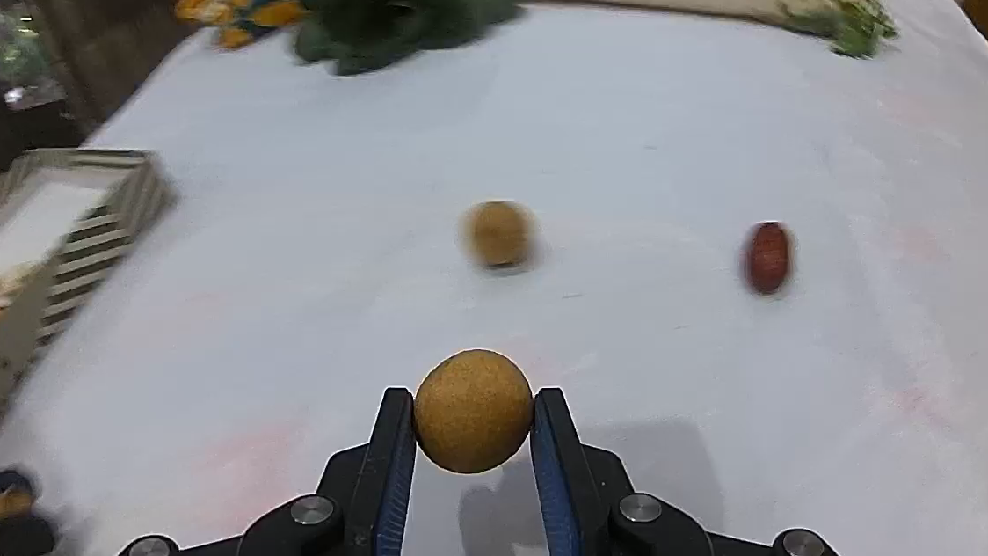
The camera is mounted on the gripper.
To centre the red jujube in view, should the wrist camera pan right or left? right
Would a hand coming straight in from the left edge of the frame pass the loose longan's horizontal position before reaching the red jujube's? yes
